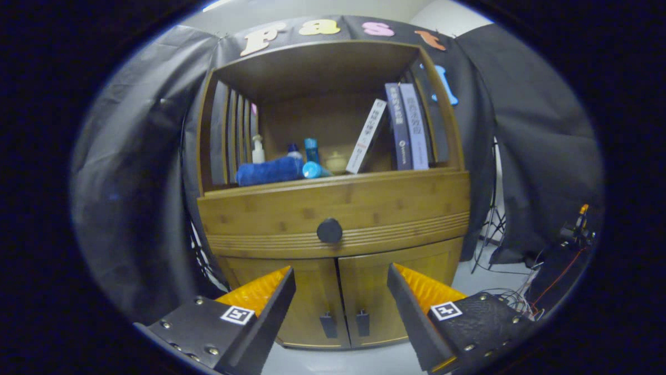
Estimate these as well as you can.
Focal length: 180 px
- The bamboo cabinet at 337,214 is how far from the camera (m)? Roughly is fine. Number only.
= 0.31
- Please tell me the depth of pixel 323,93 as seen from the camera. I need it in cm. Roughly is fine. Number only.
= 63
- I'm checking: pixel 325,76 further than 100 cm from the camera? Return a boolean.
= False
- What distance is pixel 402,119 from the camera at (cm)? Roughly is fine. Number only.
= 41
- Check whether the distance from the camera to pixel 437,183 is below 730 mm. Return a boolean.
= True
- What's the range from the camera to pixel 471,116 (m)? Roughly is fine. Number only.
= 0.69
